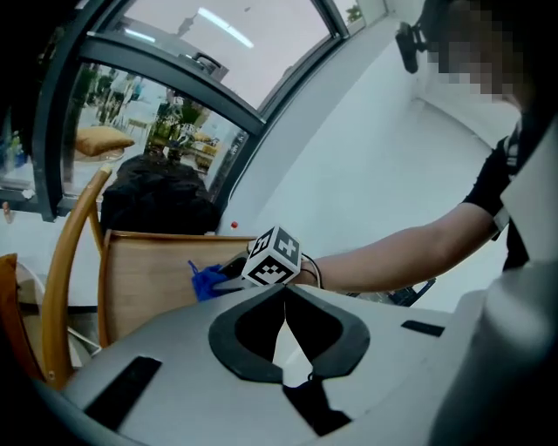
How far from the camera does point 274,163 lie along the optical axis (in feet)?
1.78

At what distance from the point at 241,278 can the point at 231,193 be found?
1.854 ft

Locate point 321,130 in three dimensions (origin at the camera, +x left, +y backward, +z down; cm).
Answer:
(-16.0, -43.6, -35.1)

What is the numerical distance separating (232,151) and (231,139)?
0.312 feet

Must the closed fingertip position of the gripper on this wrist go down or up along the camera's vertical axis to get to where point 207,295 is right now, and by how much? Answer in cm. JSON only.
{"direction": "down", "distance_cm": 10.0}

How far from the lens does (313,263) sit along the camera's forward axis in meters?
0.21

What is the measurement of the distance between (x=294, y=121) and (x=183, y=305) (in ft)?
2.35

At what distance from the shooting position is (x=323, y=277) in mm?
208

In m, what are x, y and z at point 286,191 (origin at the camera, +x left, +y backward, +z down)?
(-0.027, -0.521, -0.121)

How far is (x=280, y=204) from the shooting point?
1.755ft

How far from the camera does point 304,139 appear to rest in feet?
1.53

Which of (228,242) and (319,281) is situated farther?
(228,242)

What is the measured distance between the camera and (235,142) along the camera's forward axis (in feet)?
2.26

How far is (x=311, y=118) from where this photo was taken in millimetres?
450

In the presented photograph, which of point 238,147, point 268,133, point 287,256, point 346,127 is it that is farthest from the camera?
point 238,147

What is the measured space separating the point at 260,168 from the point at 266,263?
515 millimetres

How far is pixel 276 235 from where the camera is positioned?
19.8 centimetres

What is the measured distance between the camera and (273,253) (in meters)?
0.17

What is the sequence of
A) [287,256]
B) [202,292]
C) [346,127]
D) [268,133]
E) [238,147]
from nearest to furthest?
1. [287,256]
2. [202,292]
3. [346,127]
4. [268,133]
5. [238,147]

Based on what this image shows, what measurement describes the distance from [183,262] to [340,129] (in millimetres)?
641

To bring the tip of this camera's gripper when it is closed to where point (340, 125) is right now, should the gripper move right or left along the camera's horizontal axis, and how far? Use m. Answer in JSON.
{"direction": "right", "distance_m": 0.217}

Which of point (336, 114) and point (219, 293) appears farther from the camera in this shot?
point (336, 114)

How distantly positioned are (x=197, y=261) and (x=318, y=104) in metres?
0.71

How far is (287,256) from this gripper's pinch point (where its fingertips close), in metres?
0.08

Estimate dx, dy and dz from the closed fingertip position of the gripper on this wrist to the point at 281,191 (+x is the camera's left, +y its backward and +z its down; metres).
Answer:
(0.002, -0.422, -0.177)

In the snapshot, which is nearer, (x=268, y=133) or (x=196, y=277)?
(x=196, y=277)

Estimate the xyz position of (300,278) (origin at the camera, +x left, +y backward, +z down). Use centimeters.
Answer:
(-3.6, -21.5, 9.9)
